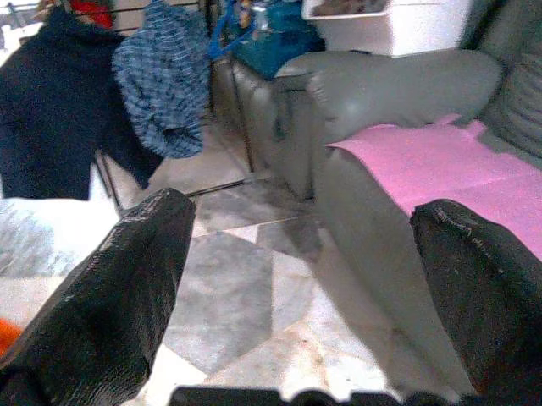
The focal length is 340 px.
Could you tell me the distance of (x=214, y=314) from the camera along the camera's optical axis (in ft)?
3.230

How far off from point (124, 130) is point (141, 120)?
161 millimetres

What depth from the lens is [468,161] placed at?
2.614 feet

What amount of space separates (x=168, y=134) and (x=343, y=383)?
0.726m

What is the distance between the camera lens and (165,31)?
29.00 inches

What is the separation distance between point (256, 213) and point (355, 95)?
639 millimetres

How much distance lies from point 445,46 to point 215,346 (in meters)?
1.127

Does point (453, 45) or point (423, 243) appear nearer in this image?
point (423, 243)

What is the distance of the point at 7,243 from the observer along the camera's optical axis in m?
1.259

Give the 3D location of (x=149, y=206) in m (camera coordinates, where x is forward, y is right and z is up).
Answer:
(0.084, -0.030, -0.002)

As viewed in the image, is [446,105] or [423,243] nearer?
[423,243]

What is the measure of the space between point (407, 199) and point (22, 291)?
1.165m

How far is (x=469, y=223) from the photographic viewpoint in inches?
3.11

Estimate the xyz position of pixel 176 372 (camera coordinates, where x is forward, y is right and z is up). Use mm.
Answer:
(851, -236, -434)

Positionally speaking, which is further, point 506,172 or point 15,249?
point 15,249

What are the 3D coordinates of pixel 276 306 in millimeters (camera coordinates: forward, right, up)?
(1000, 15, -314)

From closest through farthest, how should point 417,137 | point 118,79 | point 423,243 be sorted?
point 423,243 < point 118,79 < point 417,137

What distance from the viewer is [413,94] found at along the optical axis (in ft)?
2.994

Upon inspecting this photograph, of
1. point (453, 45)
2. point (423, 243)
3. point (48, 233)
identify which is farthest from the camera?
point (48, 233)

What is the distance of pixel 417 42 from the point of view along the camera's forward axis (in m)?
0.984

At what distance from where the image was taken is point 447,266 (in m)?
0.084

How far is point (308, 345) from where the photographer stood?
0.902m

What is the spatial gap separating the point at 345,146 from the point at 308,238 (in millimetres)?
484
